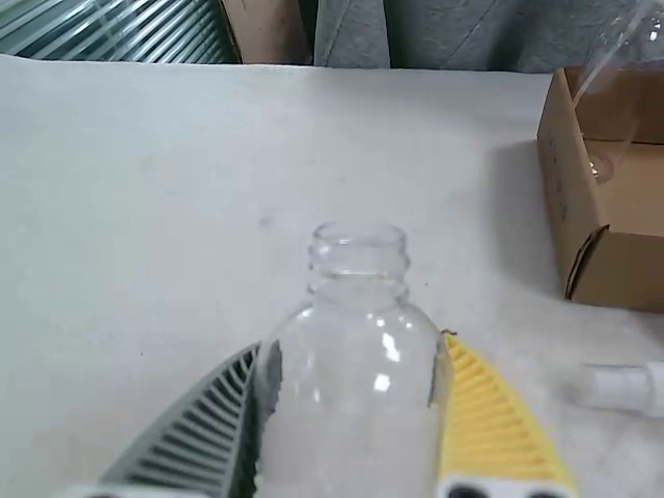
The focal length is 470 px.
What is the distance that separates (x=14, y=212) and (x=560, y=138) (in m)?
0.390

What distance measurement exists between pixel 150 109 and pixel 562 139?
35.5 centimetres

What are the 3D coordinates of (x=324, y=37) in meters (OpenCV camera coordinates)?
(-0.010, -0.209, 0.466)

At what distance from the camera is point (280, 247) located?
0.301m

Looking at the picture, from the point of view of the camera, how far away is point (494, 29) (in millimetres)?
425

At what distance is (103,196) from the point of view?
1.173 feet

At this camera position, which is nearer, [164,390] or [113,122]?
[164,390]

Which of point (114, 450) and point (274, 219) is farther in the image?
point (274, 219)

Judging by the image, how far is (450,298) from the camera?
260 millimetres

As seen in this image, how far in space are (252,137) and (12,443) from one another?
0.872ft

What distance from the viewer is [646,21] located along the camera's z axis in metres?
0.259

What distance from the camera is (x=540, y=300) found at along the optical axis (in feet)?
0.832

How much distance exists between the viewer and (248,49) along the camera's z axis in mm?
1726

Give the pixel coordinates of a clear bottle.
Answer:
(358, 342)

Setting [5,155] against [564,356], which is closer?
[564,356]

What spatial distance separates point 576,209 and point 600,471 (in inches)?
4.95

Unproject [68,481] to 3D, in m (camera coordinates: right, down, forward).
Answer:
(-0.120, 0.106, 0.213)

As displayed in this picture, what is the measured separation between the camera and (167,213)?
33.6 cm
